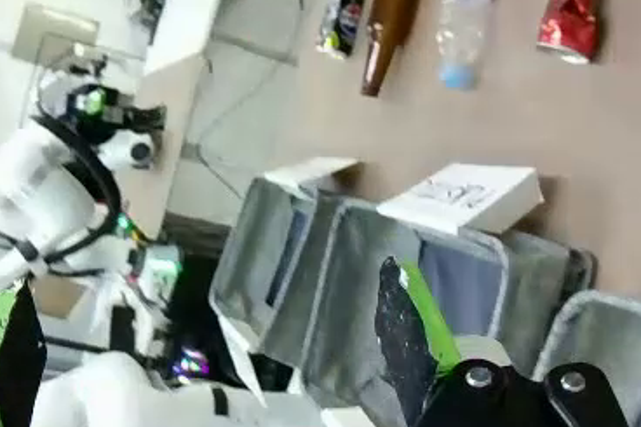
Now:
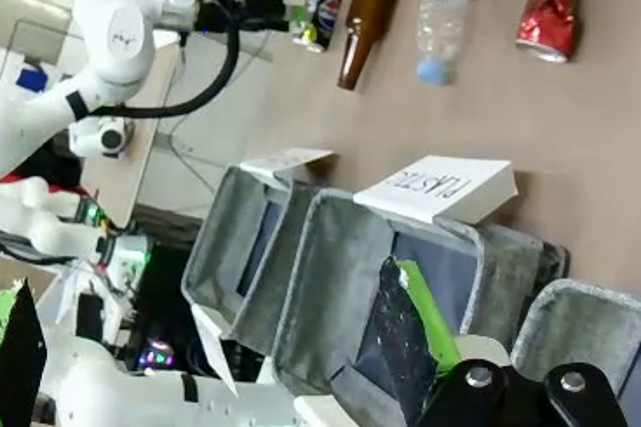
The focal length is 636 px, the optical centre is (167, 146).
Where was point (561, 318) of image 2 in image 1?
[588, 329]
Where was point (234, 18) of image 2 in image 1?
moved
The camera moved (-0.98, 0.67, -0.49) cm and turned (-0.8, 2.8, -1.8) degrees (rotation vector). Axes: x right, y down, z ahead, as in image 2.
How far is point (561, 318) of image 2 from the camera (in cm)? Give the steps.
Match in image 1: (588, 329)
Lens distortion: too large to triangulate
Estimated depth ≈ 31.5 cm
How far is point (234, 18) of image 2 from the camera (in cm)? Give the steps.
Match in image 1: it moved, so can't triangulate
Estimated depth ≈ 84.0 cm
